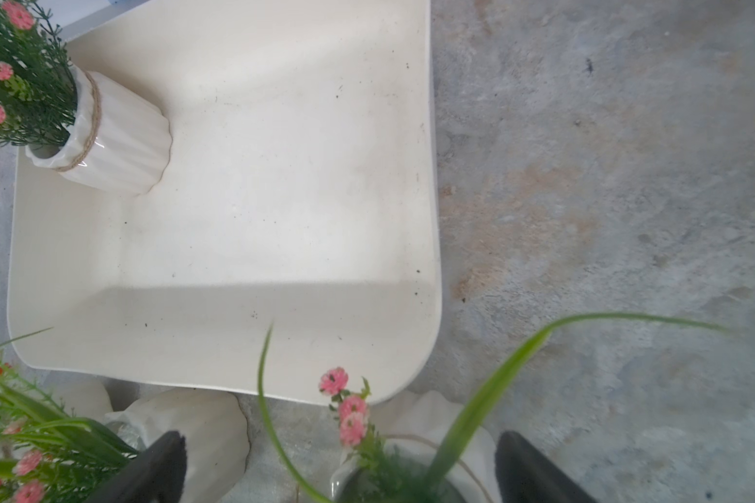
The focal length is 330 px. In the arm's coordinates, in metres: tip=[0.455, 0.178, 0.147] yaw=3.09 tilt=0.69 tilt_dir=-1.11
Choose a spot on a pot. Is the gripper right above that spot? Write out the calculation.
Pot: pixel (115, 153)
Spot straight below the gripper: (358, 438)
Offset right in the image: about -0.243 m
Offset up in the image: about 0.157 m
Image right, in the arm's axes = (cos(yaw), sin(yaw)) = (cos(3.09), sin(3.09)) = (-0.999, 0.052)
Image up, in the arm's axes = (-sin(yaw), cos(yaw)) = (-0.052, -0.999)
Move = offset right * image right + offset up * image up = -0.243 * (-0.999, 0.052) + 0.157 * (-0.052, -0.999) = (0.235, -0.169) m
Target = tip + move = (0.455, 0.178) + (0.235, -0.169) = (0.690, 0.009) m
Length of the move = sqrt(0.235^2 + (-0.169)^2) = 0.289 m
Lined up (within 0.02 m)? 0.289 >= 0.02, so no
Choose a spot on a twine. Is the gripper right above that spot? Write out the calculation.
Twine: pixel (95, 90)
Spot straight below the gripper: (358, 438)
Offset right in the image: about -0.235 m
Offset up in the image: about 0.193 m
Image right, in the arm's axes = (cos(yaw), sin(yaw)) = (cos(3.09), sin(3.09)) = (-0.999, 0.052)
Image up, in the arm's axes = (-sin(yaw), cos(yaw)) = (-0.052, -0.999)
Move = offset right * image right + offset up * image up = -0.235 * (-0.999, 0.052) + 0.193 * (-0.052, -0.999) = (0.225, -0.205) m
Target = tip + move = (0.455, 0.178) + (0.225, -0.205) = (0.680, -0.027) m
Length of the move = sqrt(0.225^2 + (-0.205)^2) = 0.304 m
Lined up (within 0.02 m)? 0.304 >= 0.02, so no
